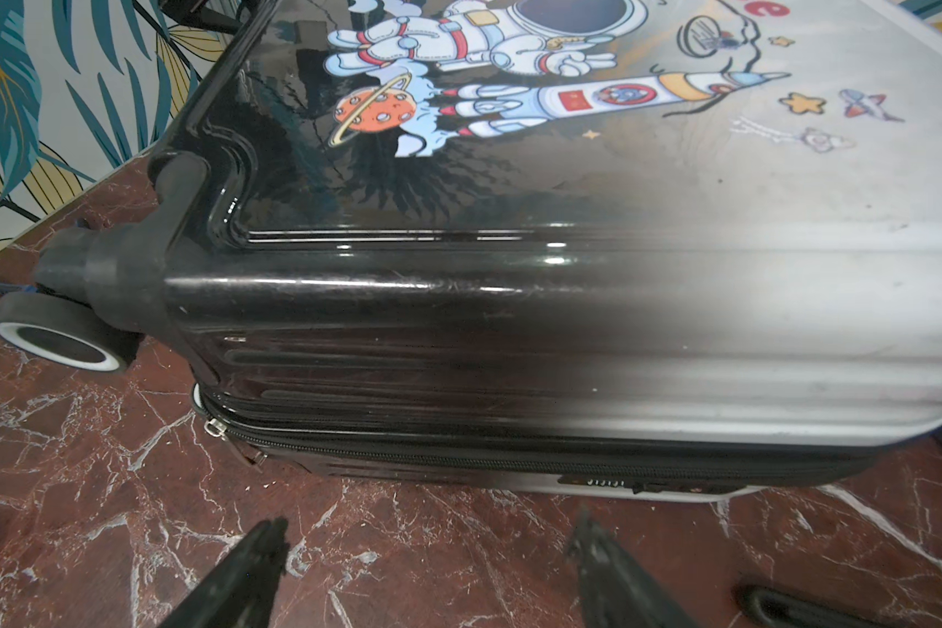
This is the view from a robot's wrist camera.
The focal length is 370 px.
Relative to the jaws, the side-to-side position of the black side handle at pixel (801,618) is twenty-four centimetres right.
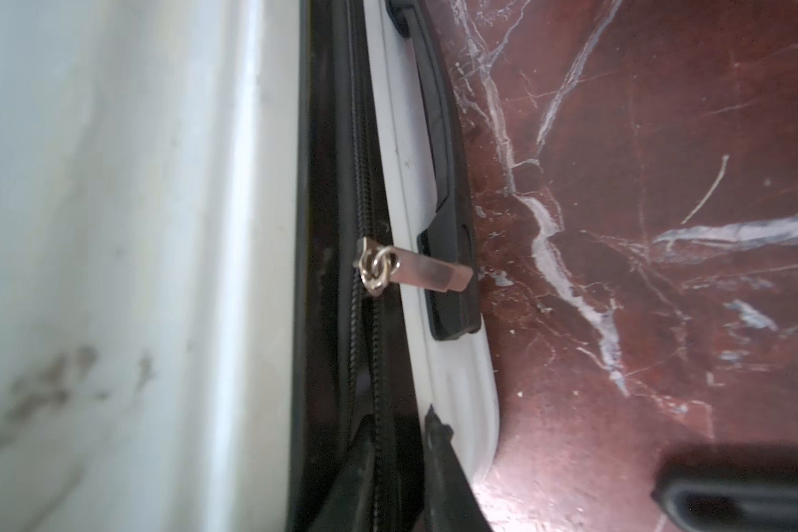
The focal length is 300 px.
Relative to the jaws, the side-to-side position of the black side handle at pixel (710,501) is twelve centimetres right.
